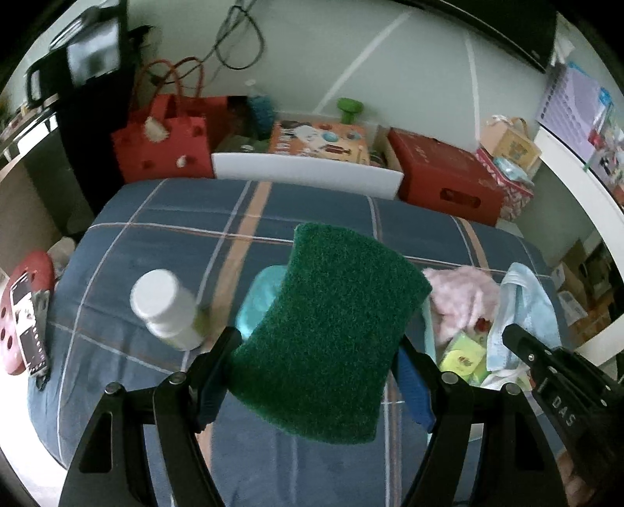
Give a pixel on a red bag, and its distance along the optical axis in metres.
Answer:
(163, 136), 0.398 metres

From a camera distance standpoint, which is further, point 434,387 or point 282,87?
point 282,87

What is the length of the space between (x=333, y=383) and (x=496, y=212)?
28.59 inches

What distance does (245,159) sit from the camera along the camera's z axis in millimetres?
442

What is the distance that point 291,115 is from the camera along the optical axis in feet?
2.048

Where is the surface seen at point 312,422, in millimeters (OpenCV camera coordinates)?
(1, 62, 82)

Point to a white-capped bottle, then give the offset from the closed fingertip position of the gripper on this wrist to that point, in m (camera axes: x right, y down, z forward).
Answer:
(163, 307), offset (-0.124, -0.001, 0.044)

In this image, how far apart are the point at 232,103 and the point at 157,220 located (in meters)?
0.360

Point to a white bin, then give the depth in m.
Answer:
(312, 171), 0.456 m

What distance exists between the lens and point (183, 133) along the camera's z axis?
0.398 metres

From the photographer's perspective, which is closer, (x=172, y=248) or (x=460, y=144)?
(x=172, y=248)

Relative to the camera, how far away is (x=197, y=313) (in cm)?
22.8

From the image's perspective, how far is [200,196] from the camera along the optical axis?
1.301ft

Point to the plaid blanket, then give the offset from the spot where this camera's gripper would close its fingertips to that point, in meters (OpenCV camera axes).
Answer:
(175, 218), offset (-0.230, -0.121, 0.226)

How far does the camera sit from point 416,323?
0.292 meters

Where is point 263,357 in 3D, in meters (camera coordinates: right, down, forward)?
(-0.019, 0.036, 0.091)

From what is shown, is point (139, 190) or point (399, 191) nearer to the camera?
point (139, 190)

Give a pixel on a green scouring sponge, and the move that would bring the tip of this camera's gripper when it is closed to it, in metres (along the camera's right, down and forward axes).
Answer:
(332, 332), offset (0.009, -0.009, -0.035)

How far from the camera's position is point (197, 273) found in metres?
0.302

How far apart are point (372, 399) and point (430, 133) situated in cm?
81.9

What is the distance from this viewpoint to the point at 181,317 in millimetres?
199

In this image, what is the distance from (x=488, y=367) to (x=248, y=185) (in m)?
0.455

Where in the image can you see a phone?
[29, 323]
